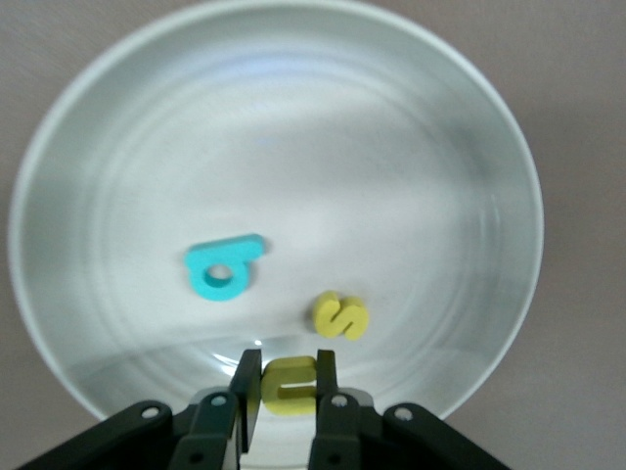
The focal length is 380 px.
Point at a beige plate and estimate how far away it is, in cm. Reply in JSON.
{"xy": [117, 127], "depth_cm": 12.9}
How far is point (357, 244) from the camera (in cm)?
16.6
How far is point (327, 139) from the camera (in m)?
0.148
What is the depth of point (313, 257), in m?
0.166
